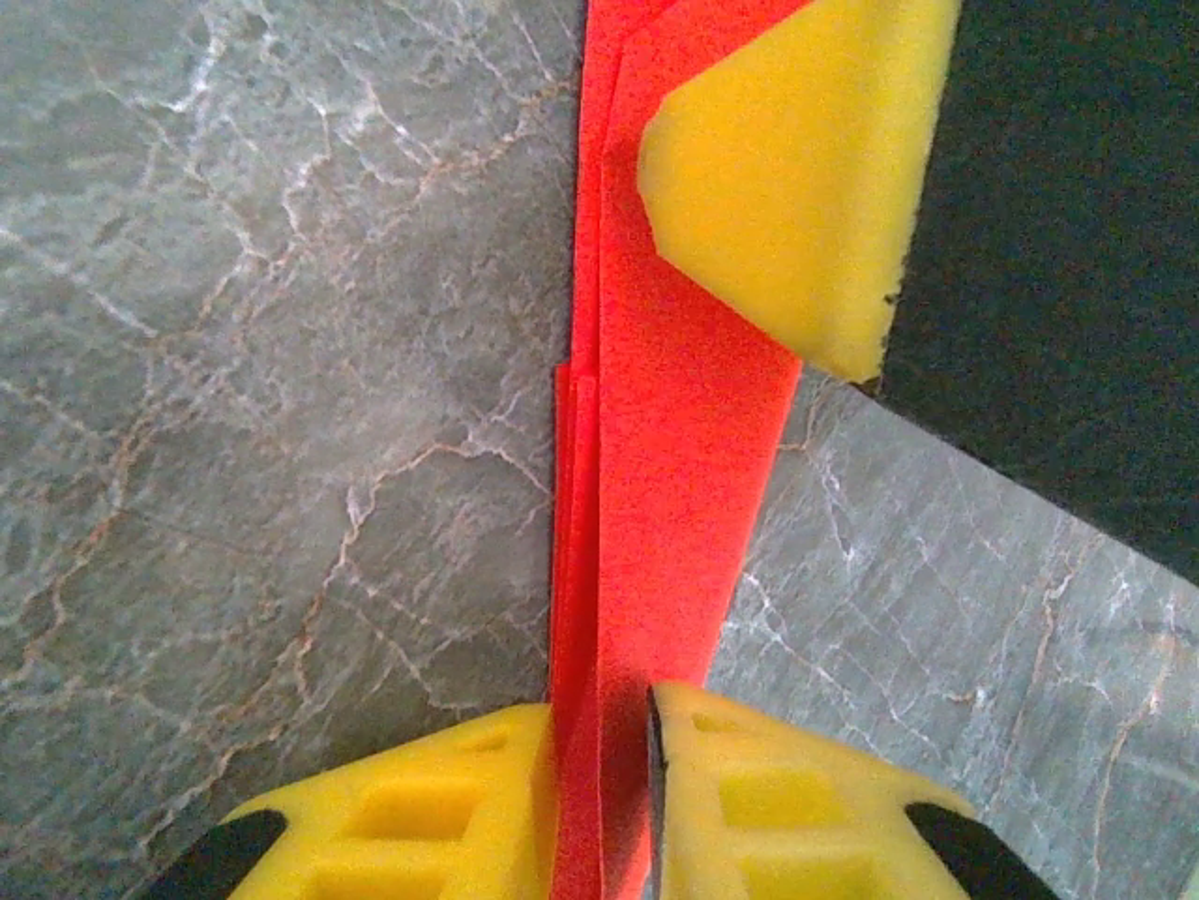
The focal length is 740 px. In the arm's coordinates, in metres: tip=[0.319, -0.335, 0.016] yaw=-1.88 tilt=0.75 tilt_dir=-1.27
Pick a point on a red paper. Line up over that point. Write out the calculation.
Red paper: pixel (677, 392)
Where the gripper would land: (593, 721)
Error right in the image ≈ 0.014 m
Error up in the image ≈ 0.042 m
Image right, in the arm's axes = (cos(yaw), sin(yaw)) = (cos(-1.88), sin(-1.88)) = (-0.304, -0.953)
Image up, in the arm's axes = (-sin(yaw), cos(yaw)) = (0.953, -0.304)
Move = error right × image right + error up × image up = 0.014 × (-0.304, -0.953) + 0.042 × (0.953, -0.304) = (0.036, -0.026) m
New position = tip + move = (0.319, -0.335) + (0.036, -0.026) = (0.355, -0.361) m
Length of the move = √(0.036² + (-0.026)²) = 0.044 m
Lined up before the move (within 0.02 m)? 0.044 ≥ 0.02, so no
